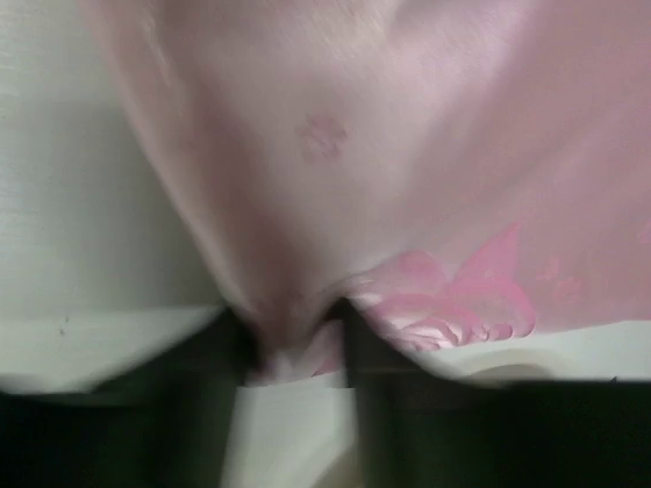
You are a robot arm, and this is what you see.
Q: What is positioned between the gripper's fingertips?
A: A bunched-up corner of pink, shiny fabric-like material is between the two dark fingertips.
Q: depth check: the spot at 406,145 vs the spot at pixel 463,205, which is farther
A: The spot at pixel 463,205.
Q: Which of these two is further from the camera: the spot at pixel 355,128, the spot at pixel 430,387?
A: The spot at pixel 355,128.
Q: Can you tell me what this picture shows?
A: It shows a robot's or hand-held gripper's dark fingers pinching the corner of a shiny pink sheet of material with a floral design, above a pale surface.
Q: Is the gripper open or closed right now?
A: The gripper looks mostly closed, with its two dark fingertips pinching material between them.
